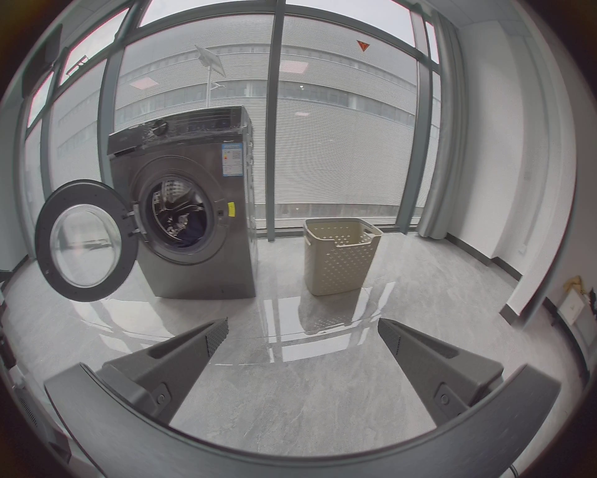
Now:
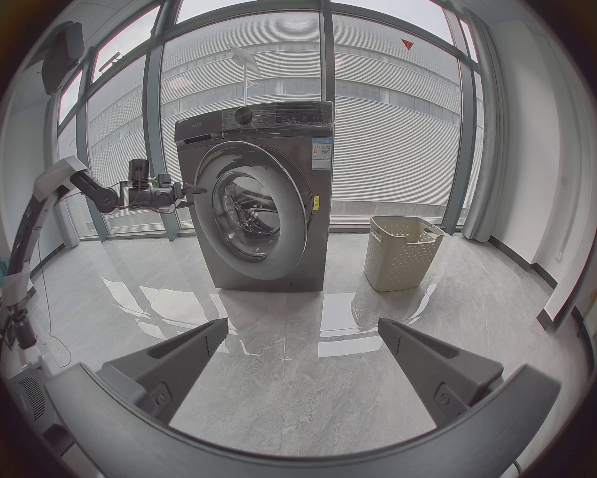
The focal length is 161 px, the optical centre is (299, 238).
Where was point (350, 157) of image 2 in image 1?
[295, 160]
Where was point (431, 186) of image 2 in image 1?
[382, 187]
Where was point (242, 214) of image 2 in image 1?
[166, 222]
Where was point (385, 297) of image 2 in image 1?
[322, 301]
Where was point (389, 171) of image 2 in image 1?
[337, 173]
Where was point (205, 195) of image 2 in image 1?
[135, 205]
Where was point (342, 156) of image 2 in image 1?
[286, 159]
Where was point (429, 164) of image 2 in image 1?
[379, 165]
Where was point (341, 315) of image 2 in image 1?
[272, 321]
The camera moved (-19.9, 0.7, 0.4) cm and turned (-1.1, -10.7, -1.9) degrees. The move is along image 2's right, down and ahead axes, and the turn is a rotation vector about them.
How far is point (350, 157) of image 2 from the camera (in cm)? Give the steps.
Match in image 1: (295, 160)
Lens distortion: too large to triangulate
Estimated depth ~ 117.0 cm
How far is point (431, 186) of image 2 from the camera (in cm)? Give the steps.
Match in image 1: (382, 187)
Lens distortion: too large to triangulate
Estimated depth ~ 130.3 cm
